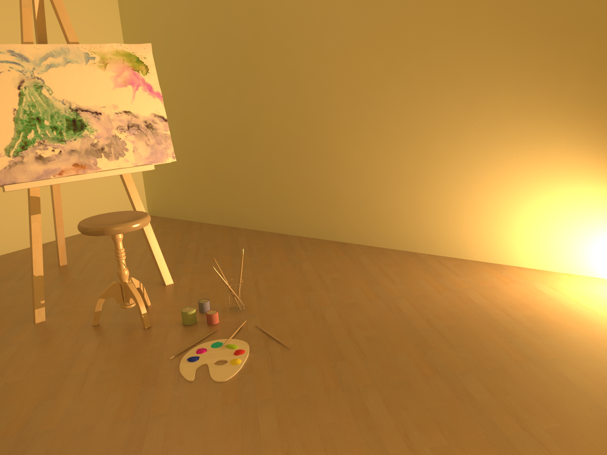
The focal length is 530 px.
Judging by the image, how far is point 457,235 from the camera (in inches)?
132

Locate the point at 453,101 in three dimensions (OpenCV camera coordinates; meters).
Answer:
(0.90, -0.76, 3.16)

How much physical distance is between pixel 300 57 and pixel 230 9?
0.74m

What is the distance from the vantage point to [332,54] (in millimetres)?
3571

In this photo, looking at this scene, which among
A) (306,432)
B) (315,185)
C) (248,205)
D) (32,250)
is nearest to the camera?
(306,432)

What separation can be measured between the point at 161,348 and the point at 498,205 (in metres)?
2.08

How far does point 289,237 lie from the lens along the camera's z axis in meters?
4.12

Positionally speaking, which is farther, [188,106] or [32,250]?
[188,106]

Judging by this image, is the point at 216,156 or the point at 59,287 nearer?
the point at 59,287

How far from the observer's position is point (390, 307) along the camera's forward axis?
2715mm

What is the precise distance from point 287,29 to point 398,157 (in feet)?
4.06

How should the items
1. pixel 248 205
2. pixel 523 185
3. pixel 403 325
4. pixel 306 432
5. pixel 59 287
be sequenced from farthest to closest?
pixel 248 205 → pixel 59 287 → pixel 523 185 → pixel 403 325 → pixel 306 432

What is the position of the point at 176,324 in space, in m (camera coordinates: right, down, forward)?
(-0.65, 0.50, 2.67)

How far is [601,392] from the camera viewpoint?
1.88 meters

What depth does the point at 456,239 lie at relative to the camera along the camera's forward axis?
11.0 ft

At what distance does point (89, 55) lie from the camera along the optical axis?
9.72ft

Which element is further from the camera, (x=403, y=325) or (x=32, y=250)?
(x=32, y=250)

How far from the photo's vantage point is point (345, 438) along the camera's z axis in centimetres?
173

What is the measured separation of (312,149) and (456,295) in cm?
159

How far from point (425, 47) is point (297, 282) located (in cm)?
162

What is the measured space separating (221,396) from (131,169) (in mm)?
1586

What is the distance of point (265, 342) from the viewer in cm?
242

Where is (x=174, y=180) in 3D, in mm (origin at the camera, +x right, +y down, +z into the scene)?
(-1196, -437, 4876)
